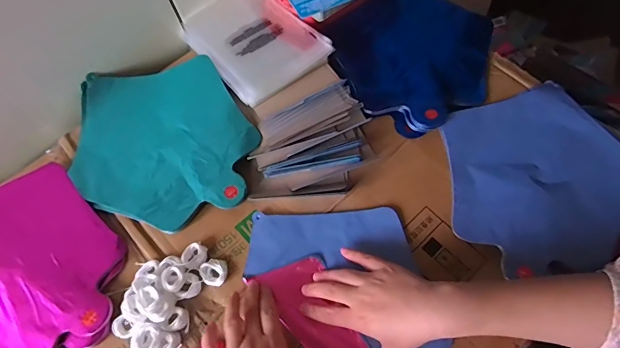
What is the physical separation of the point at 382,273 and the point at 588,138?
0.331 metres

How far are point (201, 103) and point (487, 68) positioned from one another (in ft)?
1.293

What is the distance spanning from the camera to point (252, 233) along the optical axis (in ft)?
1.611

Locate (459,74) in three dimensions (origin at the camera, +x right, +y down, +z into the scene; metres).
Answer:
(0.204, -0.136, 0.562)

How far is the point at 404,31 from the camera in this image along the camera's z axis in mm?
617

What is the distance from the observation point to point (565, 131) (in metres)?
0.515

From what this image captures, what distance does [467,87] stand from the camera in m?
0.550

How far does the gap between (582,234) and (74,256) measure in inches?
22.53

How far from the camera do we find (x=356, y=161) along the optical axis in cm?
50.6

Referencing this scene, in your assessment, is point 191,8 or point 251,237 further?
point 191,8

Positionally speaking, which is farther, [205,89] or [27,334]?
[205,89]

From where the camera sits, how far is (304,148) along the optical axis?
0.514m

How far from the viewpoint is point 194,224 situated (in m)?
0.506

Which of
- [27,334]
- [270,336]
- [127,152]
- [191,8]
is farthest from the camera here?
[191,8]

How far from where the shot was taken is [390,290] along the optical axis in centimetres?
39.6

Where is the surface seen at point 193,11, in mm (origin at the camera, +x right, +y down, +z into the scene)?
(-172, -239, 633)

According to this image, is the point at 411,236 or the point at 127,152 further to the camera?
the point at 127,152

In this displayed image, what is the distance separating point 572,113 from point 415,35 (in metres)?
0.240

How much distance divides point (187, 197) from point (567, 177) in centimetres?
45.9

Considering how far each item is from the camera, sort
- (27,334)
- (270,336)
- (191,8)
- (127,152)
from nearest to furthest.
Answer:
(270,336)
(27,334)
(127,152)
(191,8)

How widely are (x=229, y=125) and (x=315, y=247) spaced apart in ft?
0.630

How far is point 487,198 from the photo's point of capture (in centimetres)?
48.0

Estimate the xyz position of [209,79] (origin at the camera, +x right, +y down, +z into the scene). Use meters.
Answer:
(-0.135, -0.127, 0.572)
